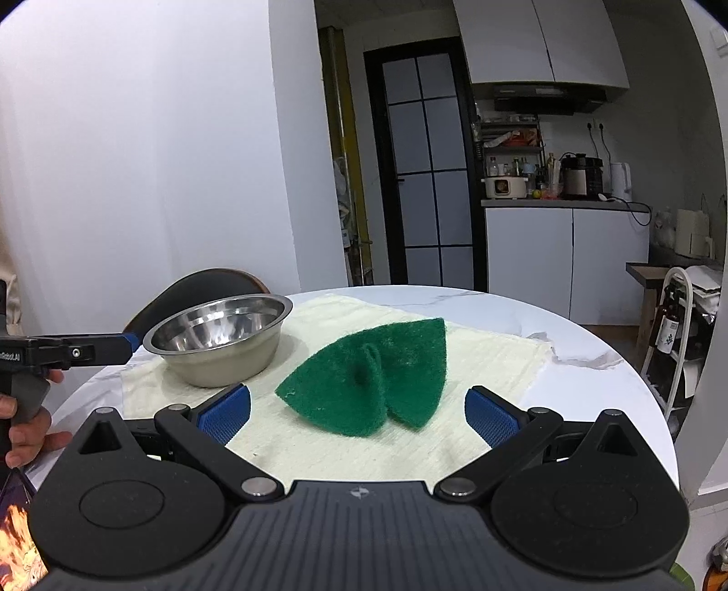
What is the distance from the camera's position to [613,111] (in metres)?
1.23

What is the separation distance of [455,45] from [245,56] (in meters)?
1.58

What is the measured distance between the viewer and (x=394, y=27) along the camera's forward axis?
1.57 meters

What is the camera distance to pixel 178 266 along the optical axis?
0.77 meters

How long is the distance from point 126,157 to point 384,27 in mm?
1860

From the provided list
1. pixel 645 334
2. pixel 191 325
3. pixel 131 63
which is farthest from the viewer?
pixel 645 334

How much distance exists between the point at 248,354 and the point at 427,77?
2.02 m

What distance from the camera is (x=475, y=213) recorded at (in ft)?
6.07

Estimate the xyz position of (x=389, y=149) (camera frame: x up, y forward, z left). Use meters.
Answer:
(0.966, 1.891, -0.163)

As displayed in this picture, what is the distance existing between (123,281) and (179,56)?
56.8 centimetres

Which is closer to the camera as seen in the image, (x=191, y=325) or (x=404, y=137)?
(x=191, y=325)

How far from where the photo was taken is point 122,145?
0.59 meters

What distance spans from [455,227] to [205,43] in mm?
1671

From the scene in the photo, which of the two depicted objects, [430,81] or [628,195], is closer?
[628,195]

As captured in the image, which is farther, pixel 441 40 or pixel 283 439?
pixel 441 40

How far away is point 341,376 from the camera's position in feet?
0.72

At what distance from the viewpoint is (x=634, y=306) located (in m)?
1.27

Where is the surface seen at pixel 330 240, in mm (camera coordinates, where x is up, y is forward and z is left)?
(177, 857, 82)

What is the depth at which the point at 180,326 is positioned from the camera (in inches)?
12.61

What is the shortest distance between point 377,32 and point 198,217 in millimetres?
1839

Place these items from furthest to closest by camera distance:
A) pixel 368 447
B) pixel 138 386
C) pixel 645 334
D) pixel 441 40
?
pixel 441 40
pixel 645 334
pixel 138 386
pixel 368 447

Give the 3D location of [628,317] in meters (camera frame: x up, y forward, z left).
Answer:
(-0.037, 1.302, -1.302)

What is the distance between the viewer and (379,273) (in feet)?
7.14
